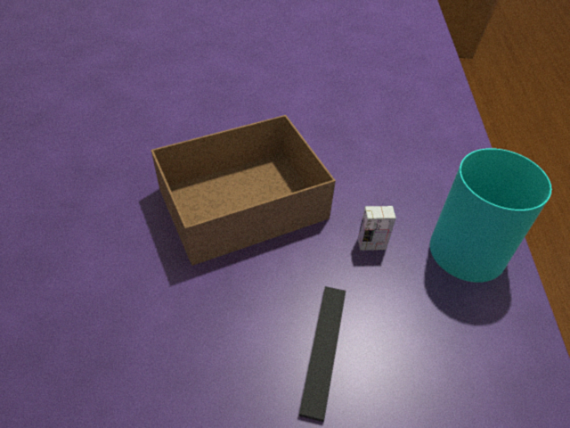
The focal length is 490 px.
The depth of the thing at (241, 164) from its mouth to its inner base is 6.4 cm.
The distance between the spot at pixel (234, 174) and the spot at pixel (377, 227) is 21.2 cm.
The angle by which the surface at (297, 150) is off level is 90°.
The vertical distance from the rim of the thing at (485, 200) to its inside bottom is 11.8 cm.
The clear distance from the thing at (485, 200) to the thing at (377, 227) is 5.3 cm.
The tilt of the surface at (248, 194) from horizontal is 0°.
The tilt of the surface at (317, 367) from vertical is 90°.
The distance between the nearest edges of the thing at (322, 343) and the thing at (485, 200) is 12.0 cm.
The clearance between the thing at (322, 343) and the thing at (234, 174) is 8.9 cm.
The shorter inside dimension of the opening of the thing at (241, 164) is 13.0 cm.
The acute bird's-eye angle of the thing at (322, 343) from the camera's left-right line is 77°.
